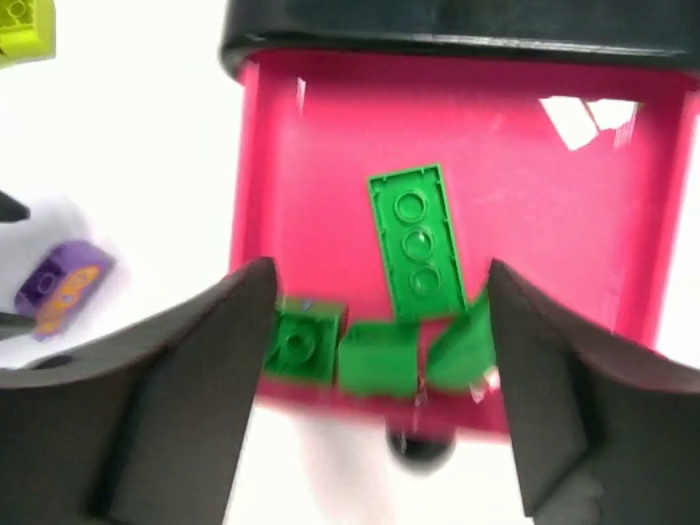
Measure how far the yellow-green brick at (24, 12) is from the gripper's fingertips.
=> 38.4 centimetres
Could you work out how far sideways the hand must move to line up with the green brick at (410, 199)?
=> right: 0.9 centimetres
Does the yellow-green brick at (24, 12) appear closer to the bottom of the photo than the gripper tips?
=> no
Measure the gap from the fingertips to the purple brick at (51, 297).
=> 29.1 centimetres
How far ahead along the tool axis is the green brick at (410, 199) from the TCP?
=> 6.4 centimetres
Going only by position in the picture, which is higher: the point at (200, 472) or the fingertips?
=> the fingertips
